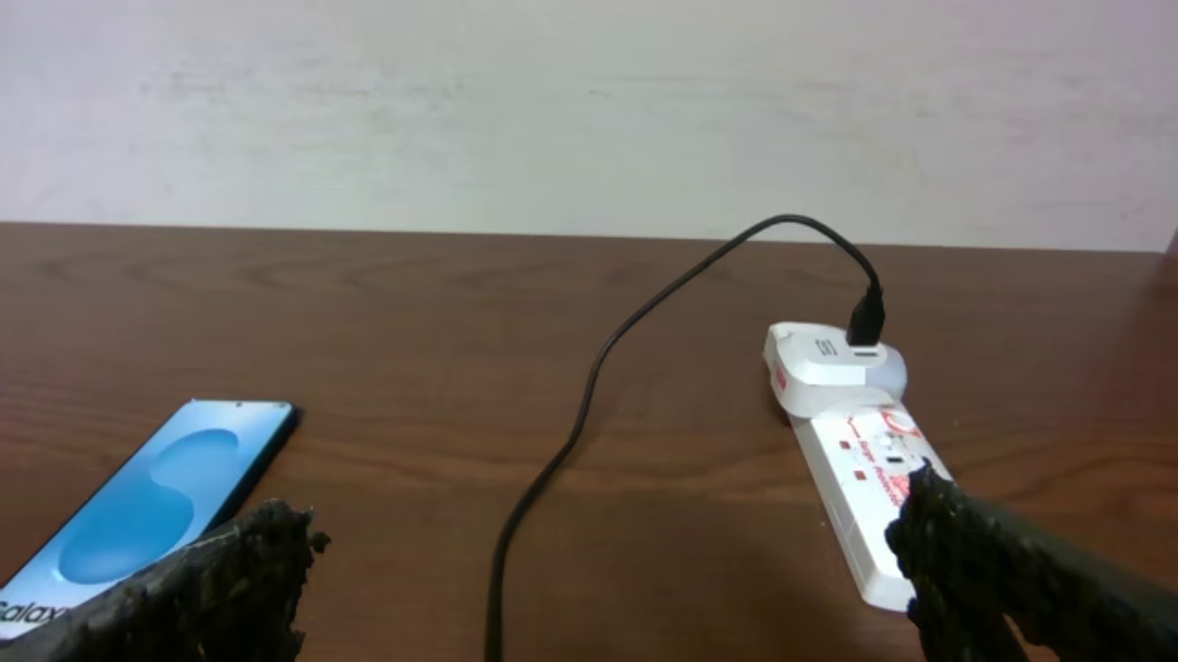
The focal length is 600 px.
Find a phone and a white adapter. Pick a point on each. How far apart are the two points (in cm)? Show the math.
Phone: at (177, 488), depth ~ 31.1 cm
White adapter: at (840, 383), depth ~ 33.5 cm
Offset across the image ~ 36.1 cm
Depth offset = 33.5 - 31.1 = 2.4 cm
Total distance = sqrt(offset across the image**2 + depth offset**2) = sqrt(36.1**2 + 2.4**2) = 36.2 cm
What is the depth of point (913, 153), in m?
0.562
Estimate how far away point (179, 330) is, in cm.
46.1
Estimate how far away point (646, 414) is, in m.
0.380
